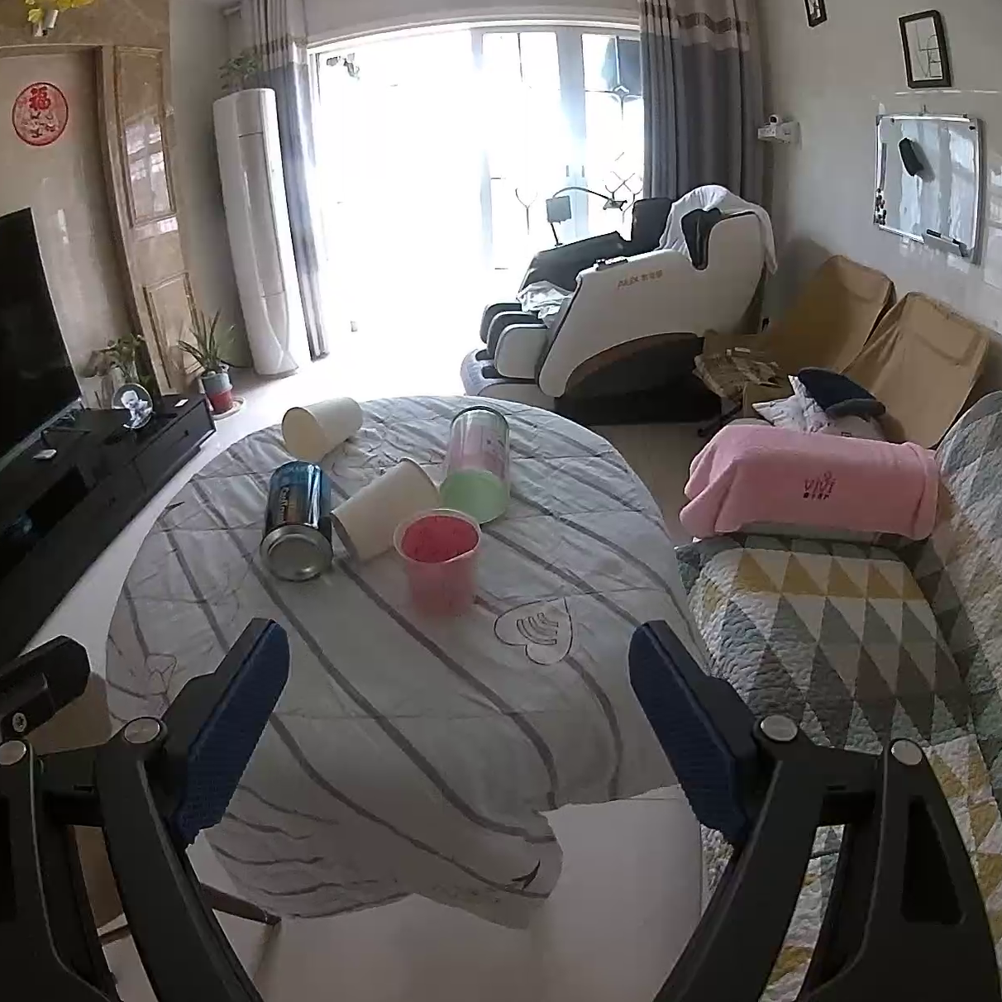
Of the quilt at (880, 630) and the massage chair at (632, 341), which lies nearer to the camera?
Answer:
The quilt.
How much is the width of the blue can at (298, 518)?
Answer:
6.0 cm.
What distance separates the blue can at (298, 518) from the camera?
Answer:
41.9 cm.
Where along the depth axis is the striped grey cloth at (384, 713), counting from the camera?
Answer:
32.5 cm.
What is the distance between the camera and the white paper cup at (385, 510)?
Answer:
44.2 cm.
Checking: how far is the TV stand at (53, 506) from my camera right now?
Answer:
138.8 cm.
